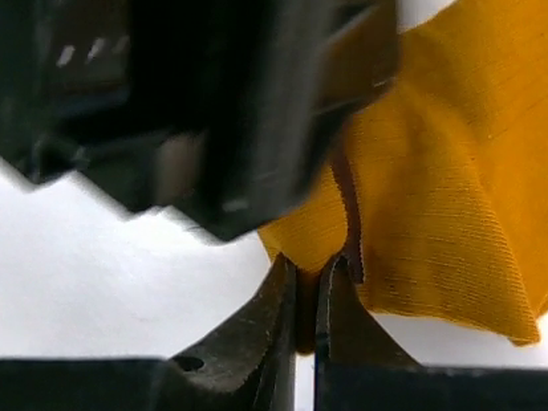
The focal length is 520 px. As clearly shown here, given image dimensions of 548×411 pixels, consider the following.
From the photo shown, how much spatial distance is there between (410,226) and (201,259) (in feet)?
0.222

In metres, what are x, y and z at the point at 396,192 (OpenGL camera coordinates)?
(0.035, 0.004, -0.145)

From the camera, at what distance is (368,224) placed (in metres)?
0.147

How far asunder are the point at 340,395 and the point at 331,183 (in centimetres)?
11.2

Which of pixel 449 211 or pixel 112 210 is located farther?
pixel 112 210

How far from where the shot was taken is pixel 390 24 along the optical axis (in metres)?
0.104

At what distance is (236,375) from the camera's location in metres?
0.066

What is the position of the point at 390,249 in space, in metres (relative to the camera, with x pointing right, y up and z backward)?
(0.033, -0.012, -0.144)

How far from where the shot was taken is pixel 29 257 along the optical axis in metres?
0.181

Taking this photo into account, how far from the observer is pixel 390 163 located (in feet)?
0.479

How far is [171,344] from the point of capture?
17.4 centimetres

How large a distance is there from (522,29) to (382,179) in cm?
5.8

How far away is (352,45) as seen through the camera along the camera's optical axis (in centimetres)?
9.6

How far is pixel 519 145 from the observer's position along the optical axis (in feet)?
0.465

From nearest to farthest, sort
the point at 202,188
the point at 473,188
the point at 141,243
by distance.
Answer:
the point at 202,188
the point at 473,188
the point at 141,243

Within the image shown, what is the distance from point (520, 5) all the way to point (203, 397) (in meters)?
0.140

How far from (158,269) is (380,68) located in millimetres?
100

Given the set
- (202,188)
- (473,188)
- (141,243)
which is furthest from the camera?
(141,243)

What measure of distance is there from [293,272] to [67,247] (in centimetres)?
9.1

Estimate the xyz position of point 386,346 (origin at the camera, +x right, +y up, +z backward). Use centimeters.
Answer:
(1.8, -2.2, -8.0)

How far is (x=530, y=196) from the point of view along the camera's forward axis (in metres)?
0.143

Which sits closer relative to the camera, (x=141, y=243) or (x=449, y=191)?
(x=449, y=191)
